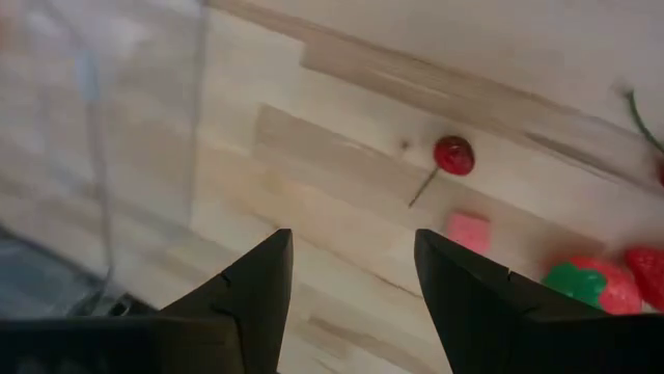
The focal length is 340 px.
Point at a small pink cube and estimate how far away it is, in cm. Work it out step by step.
Pixel: (469, 229)
Edges: (447, 219), (490, 240)
Size in the image = sqrt((490 - 447)^2 + (240 - 219)^2) = 48 px
Actual size ≈ 2.9 cm
Distance from the camera = focal length * actual size / size in the image = 340 * 2.9 / 48 = 20.5 cm
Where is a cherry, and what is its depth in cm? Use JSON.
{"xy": [454, 156], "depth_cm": 17.3}
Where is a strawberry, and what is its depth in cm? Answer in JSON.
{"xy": [596, 286], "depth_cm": 16.8}
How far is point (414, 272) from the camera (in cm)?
23.7
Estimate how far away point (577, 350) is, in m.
0.05
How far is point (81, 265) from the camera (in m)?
0.38
